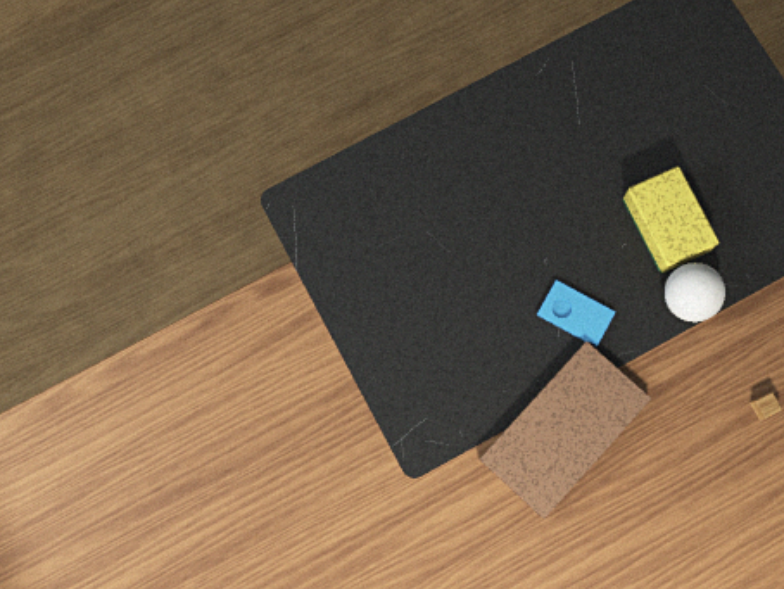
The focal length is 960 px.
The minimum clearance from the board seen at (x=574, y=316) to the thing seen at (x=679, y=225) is 0.074 m.
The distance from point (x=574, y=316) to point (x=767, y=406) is 0.239 m.
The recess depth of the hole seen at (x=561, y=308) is 0.006 m.
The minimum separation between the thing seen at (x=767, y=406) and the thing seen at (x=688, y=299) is 0.106 m.
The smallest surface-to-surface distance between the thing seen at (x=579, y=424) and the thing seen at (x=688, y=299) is 0.090 m.
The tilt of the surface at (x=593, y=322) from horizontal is 0 deg.
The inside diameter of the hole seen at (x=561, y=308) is 0.023 m.
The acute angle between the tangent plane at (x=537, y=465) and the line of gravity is 90 deg.
